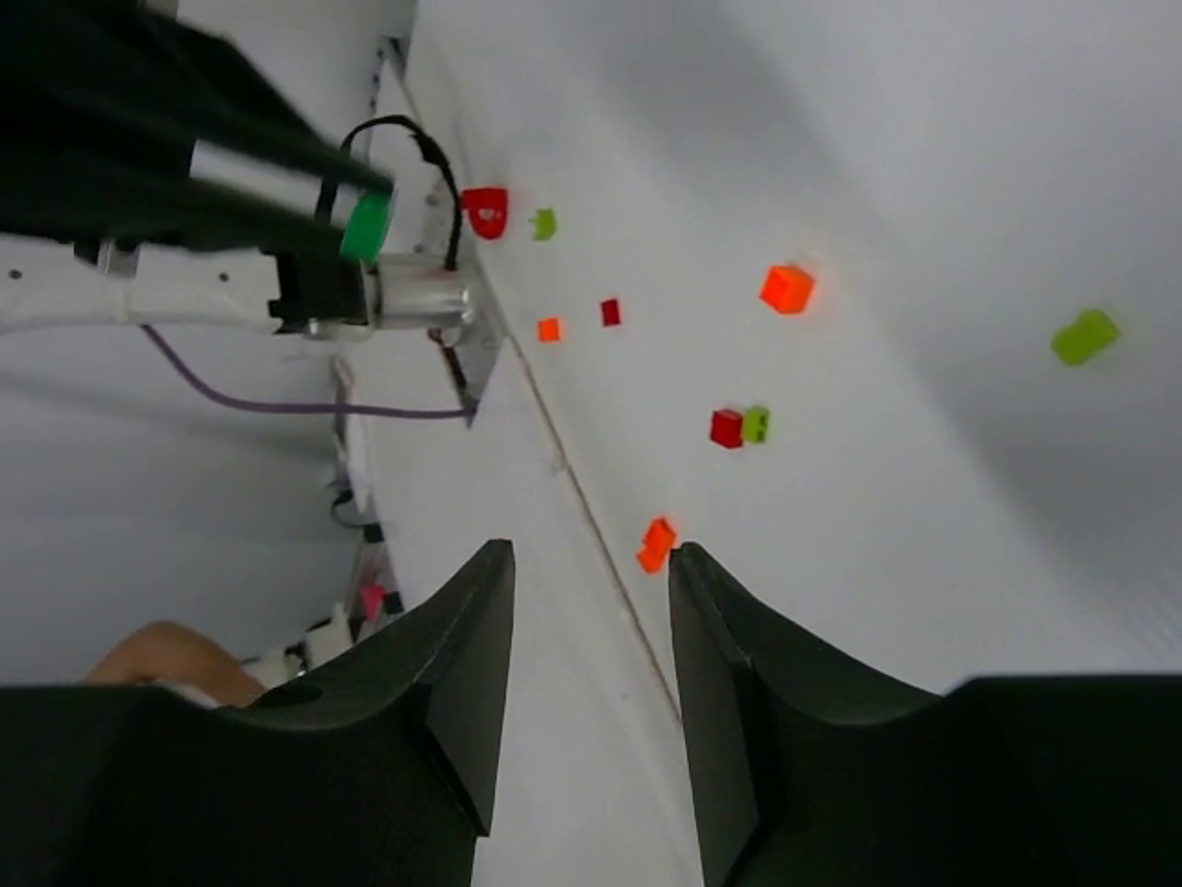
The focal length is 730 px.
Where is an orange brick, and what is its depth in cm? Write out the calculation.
Pixel: (789, 285)
Edge pixels: (779, 312), (797, 266)
Size in pixels = sqrt((797 - 779)**2 + (312 - 266)**2) = 49 px
Real size ~ 2.2 cm
Distance from the camera = focal length * real size / size in pixels = 730 * 2.2 / 49 = 32.8 cm
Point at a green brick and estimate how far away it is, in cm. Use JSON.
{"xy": [1077, 342], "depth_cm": 22.4}
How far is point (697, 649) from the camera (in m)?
0.106
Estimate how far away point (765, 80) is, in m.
0.324
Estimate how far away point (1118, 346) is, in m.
0.217
